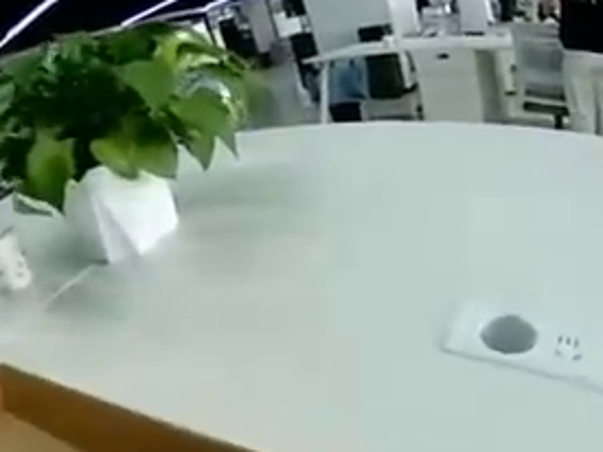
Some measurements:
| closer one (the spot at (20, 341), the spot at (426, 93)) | the spot at (20, 341) |
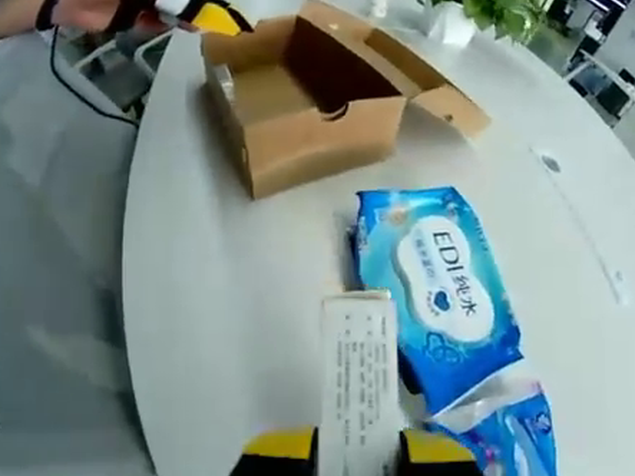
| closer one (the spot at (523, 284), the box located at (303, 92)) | the spot at (523, 284) |
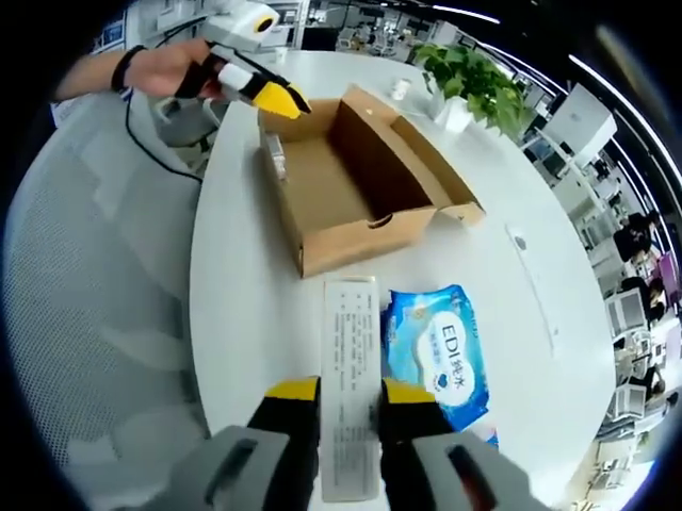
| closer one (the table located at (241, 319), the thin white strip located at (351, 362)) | the thin white strip |
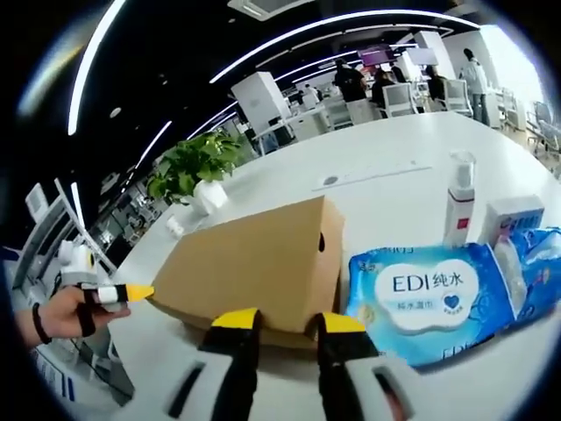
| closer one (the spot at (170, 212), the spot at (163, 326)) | the spot at (163, 326) |
